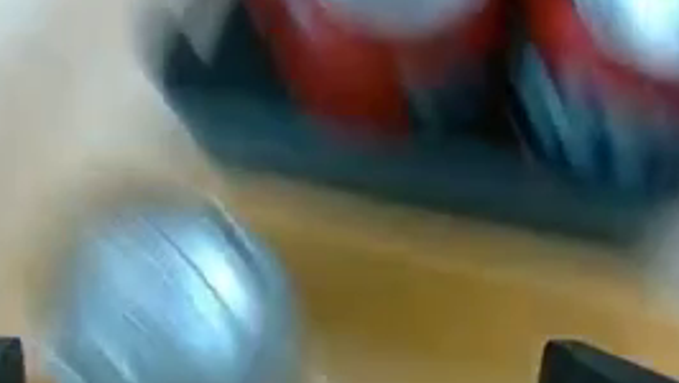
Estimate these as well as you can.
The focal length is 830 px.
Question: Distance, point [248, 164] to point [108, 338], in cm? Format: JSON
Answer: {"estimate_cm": 10.7}

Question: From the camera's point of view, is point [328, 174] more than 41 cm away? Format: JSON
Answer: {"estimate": false}

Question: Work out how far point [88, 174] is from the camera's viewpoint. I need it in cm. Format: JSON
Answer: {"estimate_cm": 36.3}

